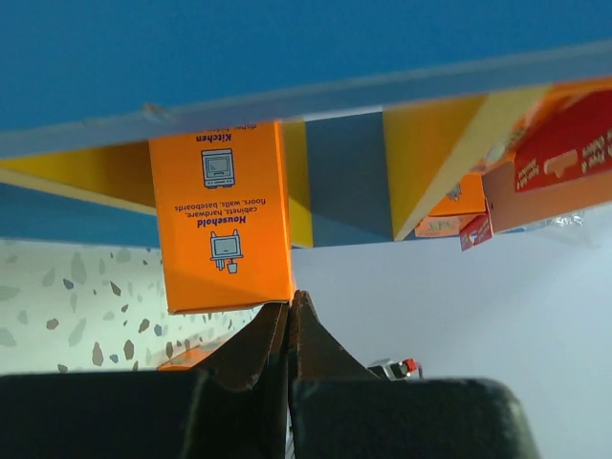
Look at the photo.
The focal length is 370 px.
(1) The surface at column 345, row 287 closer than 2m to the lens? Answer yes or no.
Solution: Yes
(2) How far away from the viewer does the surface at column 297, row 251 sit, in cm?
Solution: About 93.3cm
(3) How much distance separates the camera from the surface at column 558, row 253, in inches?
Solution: About 32.2in
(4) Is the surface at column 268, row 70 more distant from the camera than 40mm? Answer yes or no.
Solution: Yes
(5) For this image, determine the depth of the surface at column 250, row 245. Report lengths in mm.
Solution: About 118mm
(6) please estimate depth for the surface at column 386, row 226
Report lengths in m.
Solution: About 0.545m
